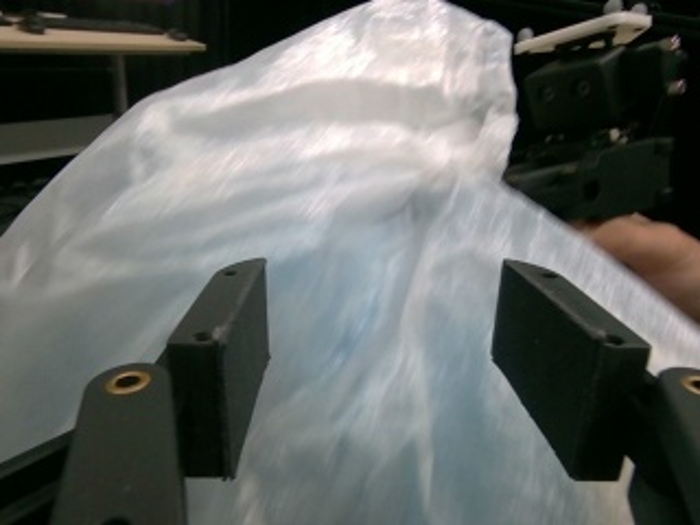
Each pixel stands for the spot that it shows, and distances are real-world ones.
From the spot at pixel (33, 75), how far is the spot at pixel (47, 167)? ~514 mm
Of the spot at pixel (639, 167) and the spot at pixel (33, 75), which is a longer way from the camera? the spot at pixel (33, 75)
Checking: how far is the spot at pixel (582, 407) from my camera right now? ~74 mm
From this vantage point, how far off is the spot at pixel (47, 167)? ~2202 mm
